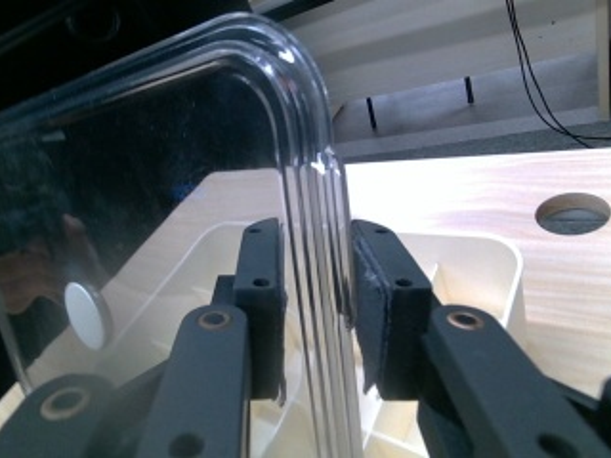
Tell me the distance from the viewpoint to pixel (325, 69). I need it in millimetres.
The camera is separated from pixel (325, 69) by 1687 mm.
How far into the scene is pixel (14, 264), counting from the camera, in millimetres?
The scene depth at pixel (14, 264) is 268 mm.
Would you say the lid seen at (161, 144) or the tray seen at (484, 252) is farther from the camera?
Seen from the camera, of the lid seen at (161, 144) and the tray seen at (484, 252) the further one is the tray.
Estimate depth: pixel (403, 289). I need it in millimetres.
In camera coordinates, pixel (403, 289) has a depth of 76 mm.
Tell me if pixel (182, 94) is farther away than pixel (455, 254). Reply YES or NO.
NO
What depth would a depth sensor at the camera report for pixel (568, 228), in millimetres?
Relative to the camera, pixel (568, 228) sits at a depth of 343 mm.
